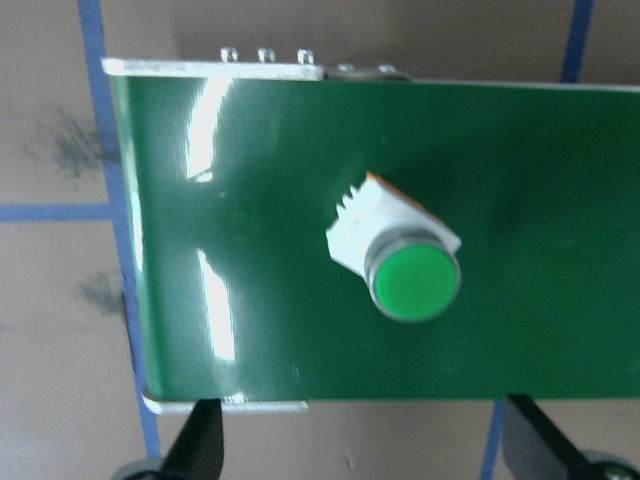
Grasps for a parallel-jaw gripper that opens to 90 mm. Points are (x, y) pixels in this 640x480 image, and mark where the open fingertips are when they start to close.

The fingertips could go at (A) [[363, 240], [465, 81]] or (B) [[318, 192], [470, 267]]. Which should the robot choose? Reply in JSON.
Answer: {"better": "B", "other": "finger_hits_object"}

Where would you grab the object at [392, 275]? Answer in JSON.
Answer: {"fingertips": [[350, 312], [438, 156]]}

